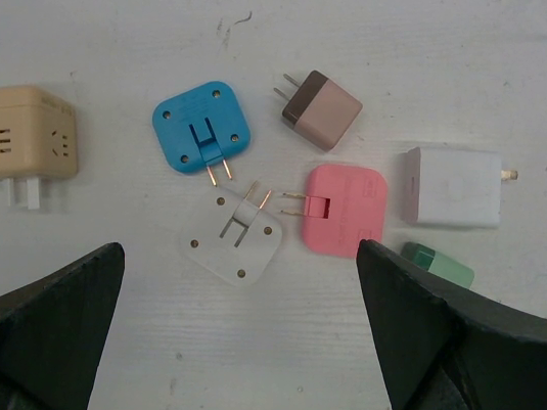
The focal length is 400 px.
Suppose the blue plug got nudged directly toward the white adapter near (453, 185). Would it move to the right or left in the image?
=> right
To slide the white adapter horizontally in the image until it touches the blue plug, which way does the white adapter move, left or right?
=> left
